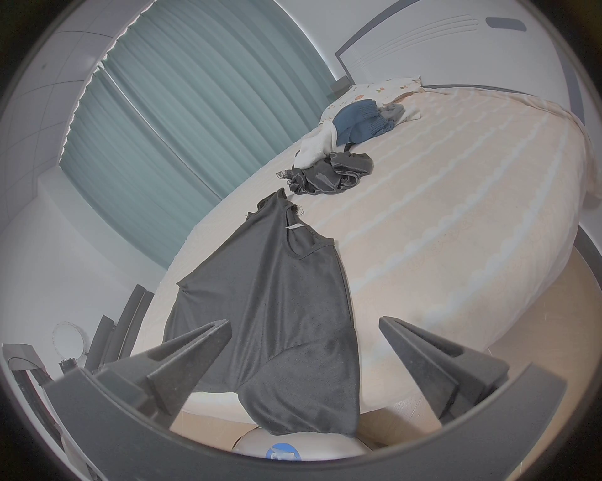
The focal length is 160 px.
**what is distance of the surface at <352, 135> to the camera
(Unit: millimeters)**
Around 439 millimeters.

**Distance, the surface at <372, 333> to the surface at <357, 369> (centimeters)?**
Around 4 centimeters.

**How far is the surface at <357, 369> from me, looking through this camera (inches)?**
Around 5 inches.

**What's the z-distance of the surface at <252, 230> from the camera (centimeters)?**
Around 47 centimeters.

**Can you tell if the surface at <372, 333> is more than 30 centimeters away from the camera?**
No.

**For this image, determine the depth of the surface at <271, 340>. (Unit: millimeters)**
Around 201 millimeters.

